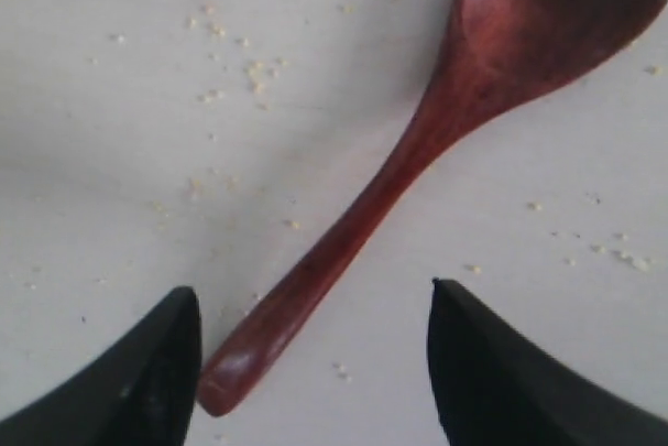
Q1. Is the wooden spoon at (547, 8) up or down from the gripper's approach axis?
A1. up

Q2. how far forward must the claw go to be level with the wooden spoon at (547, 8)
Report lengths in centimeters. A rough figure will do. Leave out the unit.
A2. 3

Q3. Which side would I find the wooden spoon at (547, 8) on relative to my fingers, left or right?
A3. right

